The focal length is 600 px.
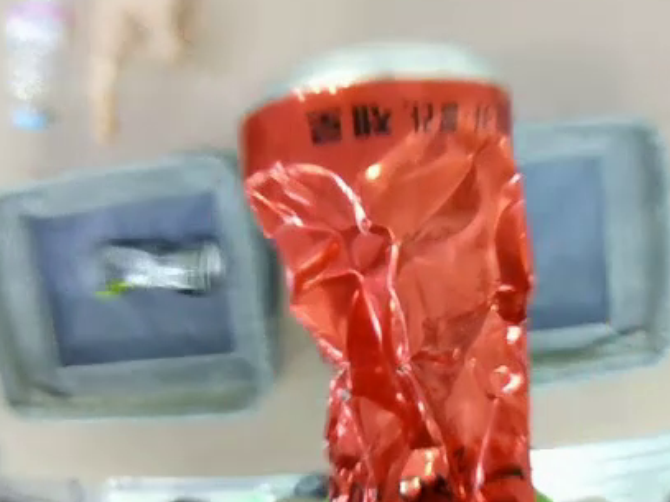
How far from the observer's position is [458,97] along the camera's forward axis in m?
0.096

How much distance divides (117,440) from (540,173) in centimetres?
51.1

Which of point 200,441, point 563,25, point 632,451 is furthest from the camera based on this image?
point 632,451

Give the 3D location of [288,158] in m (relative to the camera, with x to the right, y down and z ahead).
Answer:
(-0.008, -0.016, 0.101)

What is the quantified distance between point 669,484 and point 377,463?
2.684 ft

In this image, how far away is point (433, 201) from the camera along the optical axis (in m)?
0.096

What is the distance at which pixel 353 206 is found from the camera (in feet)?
0.315

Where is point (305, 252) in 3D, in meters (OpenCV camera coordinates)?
(-0.005, 0.000, 0.102)

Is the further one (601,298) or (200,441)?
(200,441)

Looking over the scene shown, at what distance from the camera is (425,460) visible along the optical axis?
0.299 ft

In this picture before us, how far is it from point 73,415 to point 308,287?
518 mm

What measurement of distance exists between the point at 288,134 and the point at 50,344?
57.7 centimetres

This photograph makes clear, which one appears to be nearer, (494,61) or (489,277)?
(489,277)

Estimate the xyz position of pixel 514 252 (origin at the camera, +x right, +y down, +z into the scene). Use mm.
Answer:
(31, 0, 100)

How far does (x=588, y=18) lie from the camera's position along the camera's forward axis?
1.613ft

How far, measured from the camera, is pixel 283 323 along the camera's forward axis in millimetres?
564

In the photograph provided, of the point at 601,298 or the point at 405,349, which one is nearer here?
the point at 405,349

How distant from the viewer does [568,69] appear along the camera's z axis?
502mm

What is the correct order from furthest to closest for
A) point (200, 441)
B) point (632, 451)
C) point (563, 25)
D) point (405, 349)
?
1. point (632, 451)
2. point (200, 441)
3. point (563, 25)
4. point (405, 349)

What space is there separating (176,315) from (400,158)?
507 millimetres

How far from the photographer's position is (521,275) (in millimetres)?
101

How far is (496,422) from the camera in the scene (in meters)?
0.094

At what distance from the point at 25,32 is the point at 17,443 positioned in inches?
17.94
